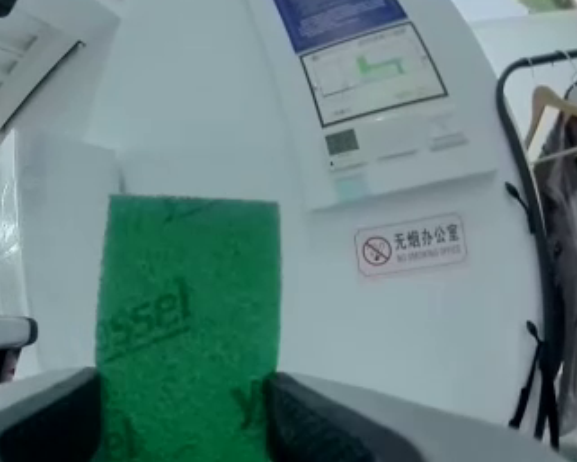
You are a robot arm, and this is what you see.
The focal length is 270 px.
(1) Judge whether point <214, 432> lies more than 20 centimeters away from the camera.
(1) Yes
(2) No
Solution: 2
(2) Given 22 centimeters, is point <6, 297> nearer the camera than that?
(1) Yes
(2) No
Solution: 2
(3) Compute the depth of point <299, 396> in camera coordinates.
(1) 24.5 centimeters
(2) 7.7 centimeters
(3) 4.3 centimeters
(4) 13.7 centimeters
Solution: 2
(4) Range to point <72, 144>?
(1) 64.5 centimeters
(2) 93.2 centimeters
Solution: 1
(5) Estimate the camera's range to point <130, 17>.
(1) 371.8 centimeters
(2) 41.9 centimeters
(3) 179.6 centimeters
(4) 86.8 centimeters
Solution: 4
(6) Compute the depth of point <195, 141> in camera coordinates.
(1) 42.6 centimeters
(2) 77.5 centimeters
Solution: 2
